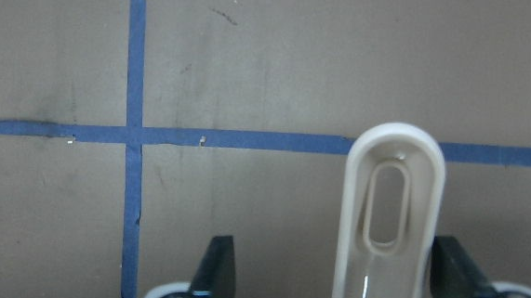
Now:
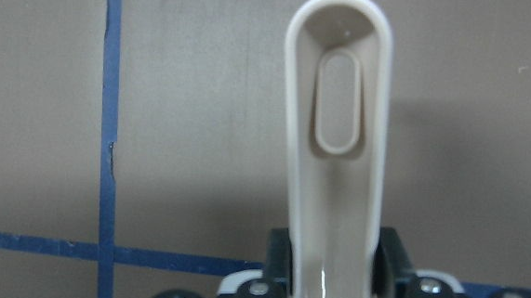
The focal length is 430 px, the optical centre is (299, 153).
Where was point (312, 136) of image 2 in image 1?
moved
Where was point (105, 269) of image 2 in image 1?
out of view
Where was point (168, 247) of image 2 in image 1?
out of view
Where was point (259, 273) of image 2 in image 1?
on the gripper
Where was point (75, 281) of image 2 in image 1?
out of view
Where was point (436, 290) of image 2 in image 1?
on the gripper
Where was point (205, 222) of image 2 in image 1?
out of view
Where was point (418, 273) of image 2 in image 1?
on the gripper
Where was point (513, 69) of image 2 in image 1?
out of view
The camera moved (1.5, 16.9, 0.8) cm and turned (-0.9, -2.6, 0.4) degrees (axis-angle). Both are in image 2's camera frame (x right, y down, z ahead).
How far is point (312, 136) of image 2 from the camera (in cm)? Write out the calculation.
Same point in image 1: it moved, so can't triangulate
Estimated depth ≈ 15.9 cm
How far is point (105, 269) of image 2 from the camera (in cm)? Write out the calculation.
Same point in image 1: out of view, so can't triangulate
Estimated depth ≈ 23.9 cm
